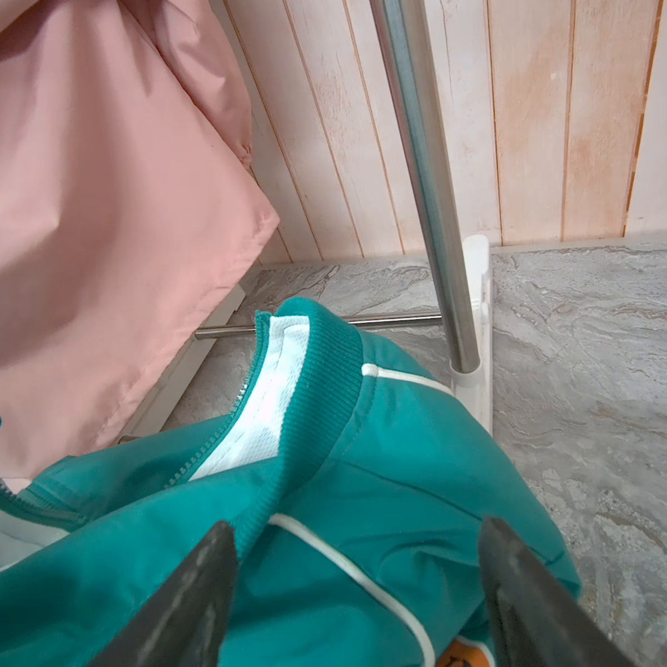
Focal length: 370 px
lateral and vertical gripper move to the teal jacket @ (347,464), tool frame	left: 1 cm, then down: 2 cm
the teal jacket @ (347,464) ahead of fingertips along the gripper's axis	5 cm
